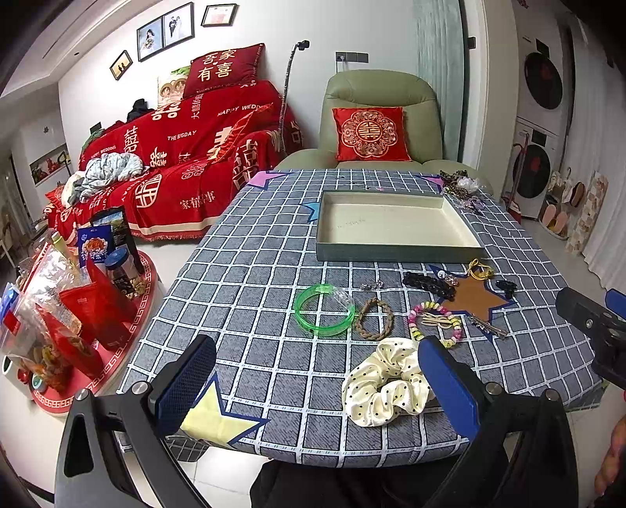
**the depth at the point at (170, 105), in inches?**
Estimated at 56.1 in.

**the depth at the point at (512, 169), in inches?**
Estimated at 47.8 in.

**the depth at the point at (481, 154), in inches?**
Estimated at 42.7 in.

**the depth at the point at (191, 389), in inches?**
Estimated at 3.1 in.

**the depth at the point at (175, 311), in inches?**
Estimated at 12.2 in.

